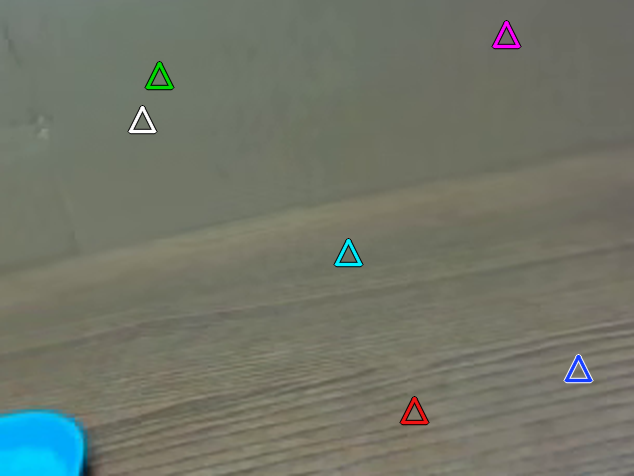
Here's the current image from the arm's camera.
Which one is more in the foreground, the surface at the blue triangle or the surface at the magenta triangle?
The surface at the blue triangle, I think.

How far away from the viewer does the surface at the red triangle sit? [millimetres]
Its depth is about 359 mm.

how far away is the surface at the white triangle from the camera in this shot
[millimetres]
Approximately 574 mm.

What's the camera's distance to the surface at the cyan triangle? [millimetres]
Somewhere near 528 mm.

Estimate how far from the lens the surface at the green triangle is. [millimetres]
It's roughly 562 mm from the lens.

